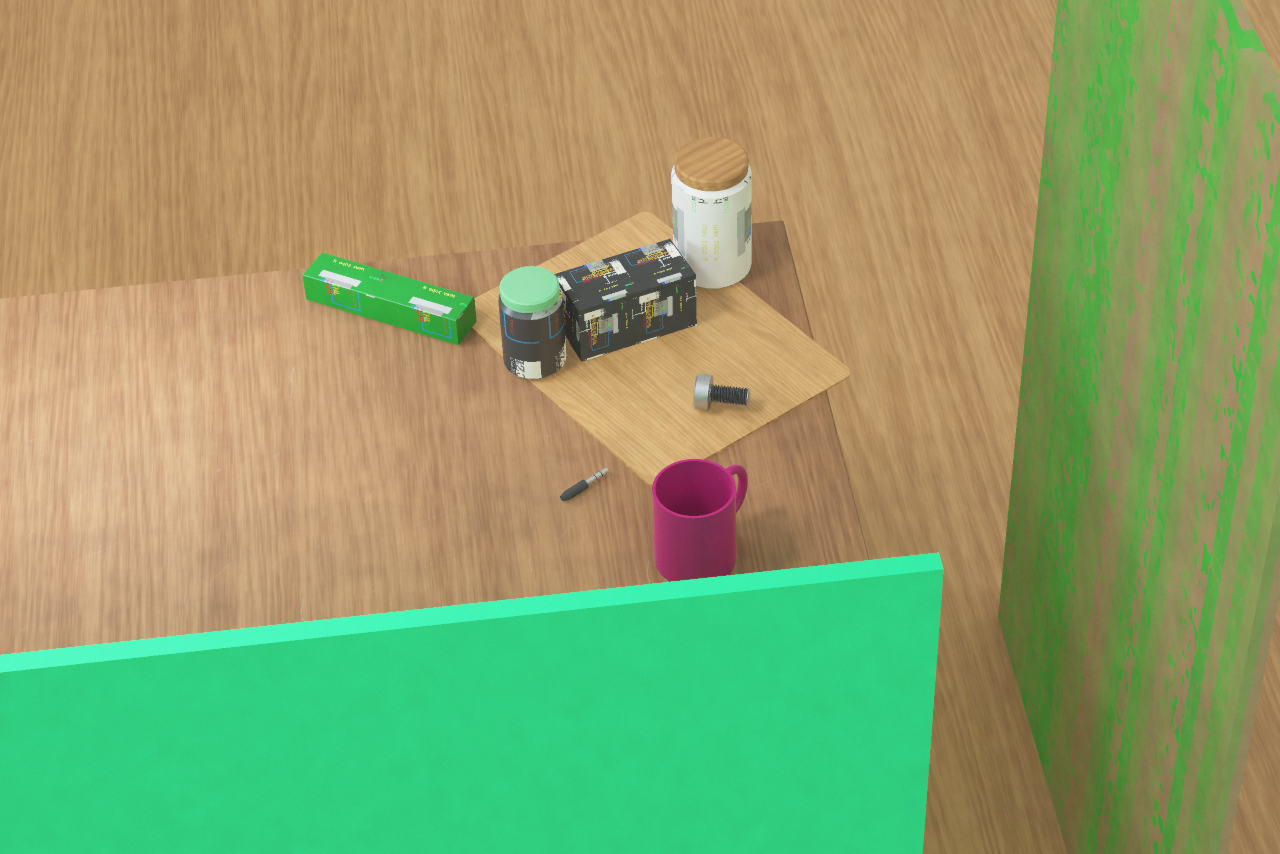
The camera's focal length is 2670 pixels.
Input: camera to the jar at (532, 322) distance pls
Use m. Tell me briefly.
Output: Close to 2.79 m.
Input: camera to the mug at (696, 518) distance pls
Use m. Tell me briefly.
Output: Close to 2.56 m.
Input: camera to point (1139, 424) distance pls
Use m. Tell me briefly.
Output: Close to 2.73 m.
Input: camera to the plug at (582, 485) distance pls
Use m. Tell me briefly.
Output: Close to 2.72 m.
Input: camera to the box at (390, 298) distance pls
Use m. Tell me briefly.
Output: Close to 2.89 m.
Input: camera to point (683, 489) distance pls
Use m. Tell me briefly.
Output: Close to 2.64 m.
